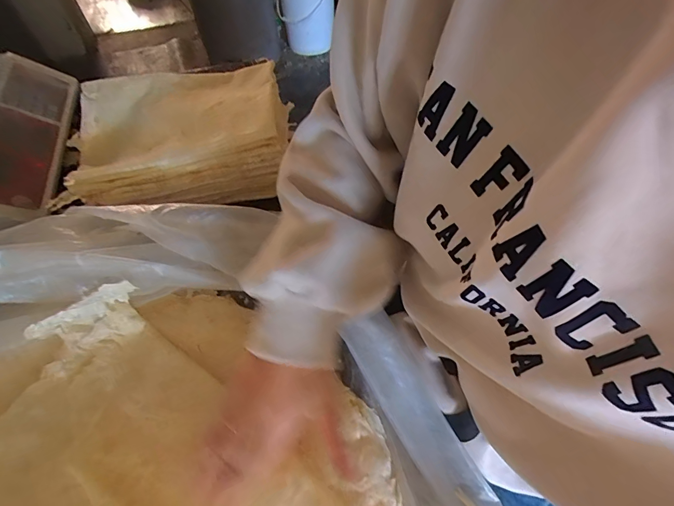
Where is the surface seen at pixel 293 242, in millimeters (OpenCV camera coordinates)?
(-38, -9, 328)

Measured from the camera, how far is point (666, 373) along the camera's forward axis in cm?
16.4

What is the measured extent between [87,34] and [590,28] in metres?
2.107

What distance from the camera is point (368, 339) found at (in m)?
0.408

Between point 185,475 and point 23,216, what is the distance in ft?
1.301

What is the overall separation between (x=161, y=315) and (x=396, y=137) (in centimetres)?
31.5

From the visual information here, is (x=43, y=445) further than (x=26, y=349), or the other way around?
(x=26, y=349)

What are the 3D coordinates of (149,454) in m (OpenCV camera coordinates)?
(-0.170, 0.182, 0.347)

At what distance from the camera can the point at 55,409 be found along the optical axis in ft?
1.214

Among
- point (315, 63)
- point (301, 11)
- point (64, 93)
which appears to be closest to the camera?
point (64, 93)

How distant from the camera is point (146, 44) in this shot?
6.392 feet

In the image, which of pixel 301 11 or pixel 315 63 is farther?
pixel 315 63

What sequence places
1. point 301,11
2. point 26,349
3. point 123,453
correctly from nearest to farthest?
point 123,453
point 26,349
point 301,11

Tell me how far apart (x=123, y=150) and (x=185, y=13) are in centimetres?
217.2

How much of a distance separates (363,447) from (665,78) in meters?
0.329

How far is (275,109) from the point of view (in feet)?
1.607

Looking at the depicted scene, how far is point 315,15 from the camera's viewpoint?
1830mm

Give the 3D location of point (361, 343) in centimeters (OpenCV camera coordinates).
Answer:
(2.6, 9.5, 40.5)

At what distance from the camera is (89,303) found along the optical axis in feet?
1.322

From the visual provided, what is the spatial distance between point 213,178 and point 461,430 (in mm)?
417

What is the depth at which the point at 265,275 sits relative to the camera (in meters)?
0.324

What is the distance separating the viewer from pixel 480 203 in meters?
0.231

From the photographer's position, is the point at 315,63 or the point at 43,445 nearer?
the point at 43,445
